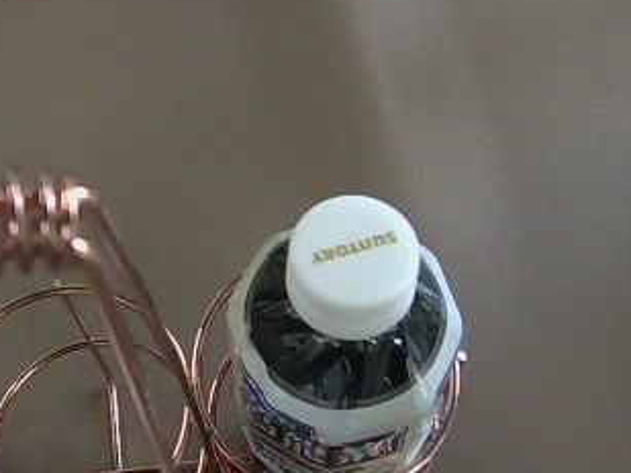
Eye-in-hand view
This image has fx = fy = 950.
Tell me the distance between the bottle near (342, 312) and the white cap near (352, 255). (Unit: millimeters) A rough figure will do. About 13 millimetres
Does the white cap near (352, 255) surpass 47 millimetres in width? No
